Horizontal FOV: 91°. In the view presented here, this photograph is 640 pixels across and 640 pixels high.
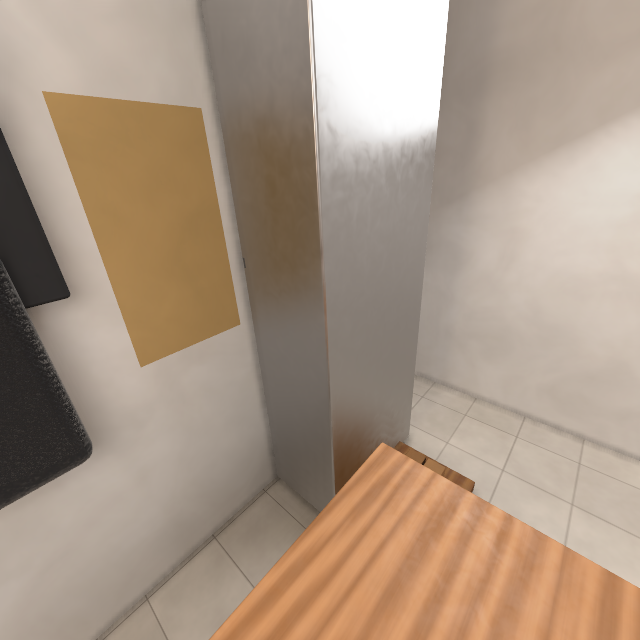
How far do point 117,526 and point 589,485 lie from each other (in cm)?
212.7

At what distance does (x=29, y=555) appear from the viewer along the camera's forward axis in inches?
35.80

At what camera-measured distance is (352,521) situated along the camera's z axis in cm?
73.4

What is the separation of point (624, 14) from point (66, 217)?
207.8 cm

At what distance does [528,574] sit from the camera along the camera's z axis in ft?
2.04

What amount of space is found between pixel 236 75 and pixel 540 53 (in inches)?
55.60

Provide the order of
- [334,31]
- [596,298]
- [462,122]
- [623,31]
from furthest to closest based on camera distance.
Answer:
1. [462,122]
2. [596,298]
3. [623,31]
4. [334,31]

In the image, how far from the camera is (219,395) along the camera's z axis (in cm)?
128.0

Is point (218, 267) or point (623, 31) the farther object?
point (623, 31)

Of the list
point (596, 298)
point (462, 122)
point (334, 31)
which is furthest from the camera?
point (462, 122)

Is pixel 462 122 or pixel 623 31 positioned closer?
pixel 623 31

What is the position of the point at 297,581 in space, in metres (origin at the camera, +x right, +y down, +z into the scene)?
(-0.046, 0.531, 0.631)

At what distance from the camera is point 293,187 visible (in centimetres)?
89.0

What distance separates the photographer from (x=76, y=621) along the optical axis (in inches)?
41.95

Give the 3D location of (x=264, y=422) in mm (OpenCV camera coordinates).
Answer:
(-272, 503, 1527)

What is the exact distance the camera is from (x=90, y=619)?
110.2 centimetres

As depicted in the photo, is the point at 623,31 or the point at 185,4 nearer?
the point at 185,4

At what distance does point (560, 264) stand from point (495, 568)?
5.049 ft

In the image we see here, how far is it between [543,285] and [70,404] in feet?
6.89

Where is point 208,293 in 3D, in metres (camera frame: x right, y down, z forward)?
(-0.404, -0.096, 1.128)

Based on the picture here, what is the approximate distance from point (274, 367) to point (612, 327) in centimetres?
168.4

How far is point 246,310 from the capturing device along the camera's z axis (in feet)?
4.18

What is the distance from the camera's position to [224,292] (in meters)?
1.18
